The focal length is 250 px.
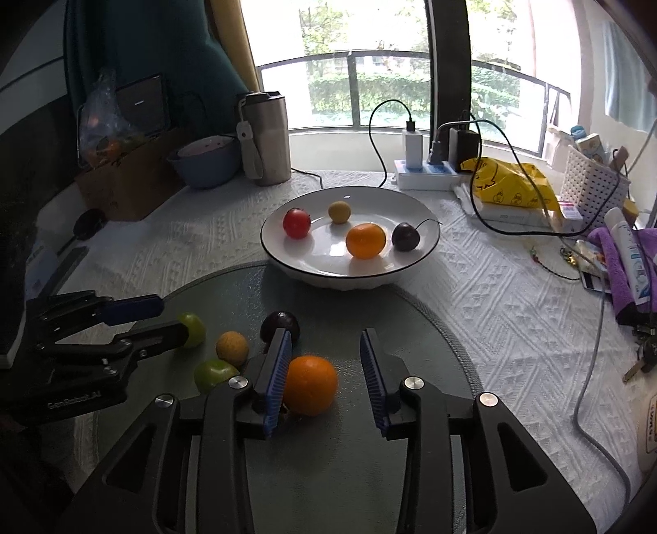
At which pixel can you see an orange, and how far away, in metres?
(308, 384), 0.125 metres

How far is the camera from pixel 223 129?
1.529 feet

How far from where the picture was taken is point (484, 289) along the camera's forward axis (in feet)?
0.642

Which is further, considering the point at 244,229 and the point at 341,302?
the point at 244,229

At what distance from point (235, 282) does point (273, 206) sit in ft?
0.512

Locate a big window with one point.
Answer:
(369, 90)

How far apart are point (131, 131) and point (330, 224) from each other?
448mm

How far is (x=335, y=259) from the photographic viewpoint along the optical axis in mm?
239

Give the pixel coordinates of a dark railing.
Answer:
(409, 54)

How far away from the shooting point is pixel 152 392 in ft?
0.491

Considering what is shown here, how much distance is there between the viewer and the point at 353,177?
40.7 cm

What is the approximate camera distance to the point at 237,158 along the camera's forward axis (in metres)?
0.429

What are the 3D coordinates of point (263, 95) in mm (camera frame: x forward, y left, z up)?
(319, 96, 271)

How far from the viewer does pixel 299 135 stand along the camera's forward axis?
177.7 centimetres

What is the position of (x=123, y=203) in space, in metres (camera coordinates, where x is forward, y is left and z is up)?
(0.358, 0.384, 0.124)

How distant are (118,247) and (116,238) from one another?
4.4 centimetres

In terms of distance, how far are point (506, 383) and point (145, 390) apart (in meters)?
0.276

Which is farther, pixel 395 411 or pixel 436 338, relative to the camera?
pixel 436 338

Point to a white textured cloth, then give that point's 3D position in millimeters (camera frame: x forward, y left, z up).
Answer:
[513, 328], at (160, -153, -49)

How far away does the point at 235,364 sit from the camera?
0.158 m

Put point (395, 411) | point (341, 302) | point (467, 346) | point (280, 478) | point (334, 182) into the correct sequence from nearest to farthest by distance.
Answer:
point (395, 411), point (280, 478), point (467, 346), point (341, 302), point (334, 182)

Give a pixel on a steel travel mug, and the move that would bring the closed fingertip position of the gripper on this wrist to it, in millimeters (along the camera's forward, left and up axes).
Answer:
(267, 136), offset (226, 92, 247)
